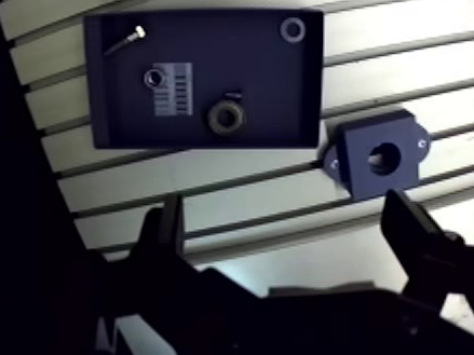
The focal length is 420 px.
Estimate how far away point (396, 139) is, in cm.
37.2
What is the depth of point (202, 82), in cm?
37.9
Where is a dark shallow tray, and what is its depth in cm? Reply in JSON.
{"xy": [244, 59], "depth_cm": 37.1}
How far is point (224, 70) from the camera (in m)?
0.375
